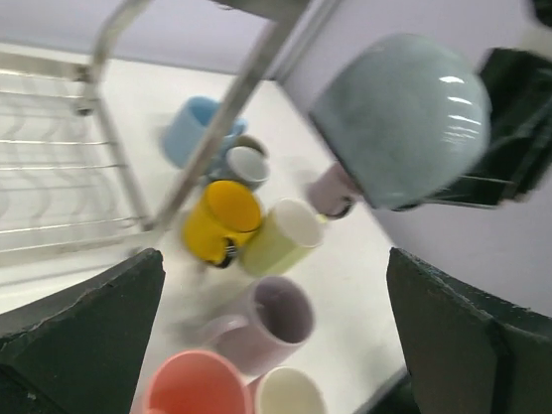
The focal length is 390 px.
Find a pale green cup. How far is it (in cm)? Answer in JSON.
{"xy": [290, 233], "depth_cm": 50.7}
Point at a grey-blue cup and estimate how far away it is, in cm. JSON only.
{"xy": [182, 137], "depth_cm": 59.6}
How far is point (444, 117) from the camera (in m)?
0.200
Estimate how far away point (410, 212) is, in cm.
84.7
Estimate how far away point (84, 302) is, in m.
0.091
